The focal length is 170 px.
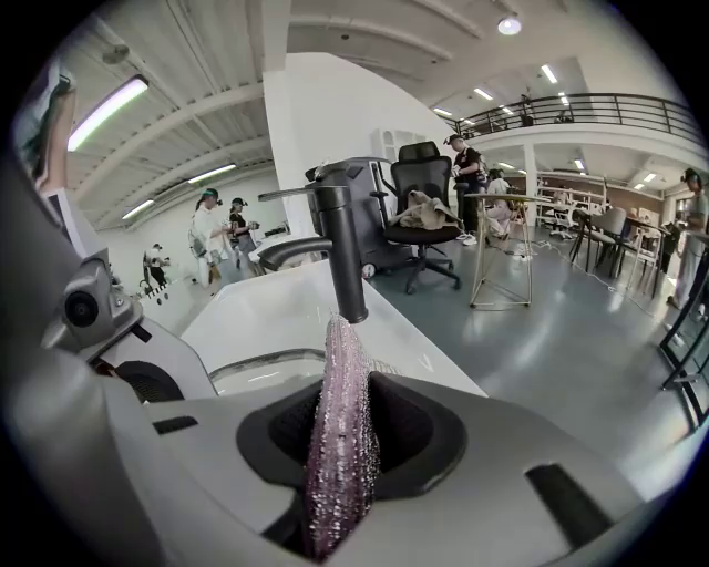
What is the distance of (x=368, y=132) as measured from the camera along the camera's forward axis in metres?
2.052

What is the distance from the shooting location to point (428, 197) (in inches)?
45.32

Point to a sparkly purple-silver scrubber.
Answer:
(338, 442)

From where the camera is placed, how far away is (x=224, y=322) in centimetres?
29.2

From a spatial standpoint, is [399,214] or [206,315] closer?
[206,315]

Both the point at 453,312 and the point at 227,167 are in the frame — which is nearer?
the point at 453,312

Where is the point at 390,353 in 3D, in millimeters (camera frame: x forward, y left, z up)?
(172, -36, -73)

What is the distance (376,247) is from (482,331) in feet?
3.443

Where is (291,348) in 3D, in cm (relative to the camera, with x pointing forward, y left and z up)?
(20.7, 8.8, -8.2)

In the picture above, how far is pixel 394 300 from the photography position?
3.750 feet

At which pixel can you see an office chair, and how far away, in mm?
(421,174), 1167 mm

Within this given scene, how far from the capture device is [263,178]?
10.844 ft

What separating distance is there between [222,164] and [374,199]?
387.8cm

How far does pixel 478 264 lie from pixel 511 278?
2.088ft

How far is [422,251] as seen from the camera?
46.79 inches

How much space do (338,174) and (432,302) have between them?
47.73 inches

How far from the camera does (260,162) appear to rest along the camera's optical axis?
10.315 feet

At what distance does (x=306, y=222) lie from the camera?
5.238 feet

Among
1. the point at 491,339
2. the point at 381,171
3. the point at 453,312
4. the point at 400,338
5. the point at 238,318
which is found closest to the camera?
the point at 400,338
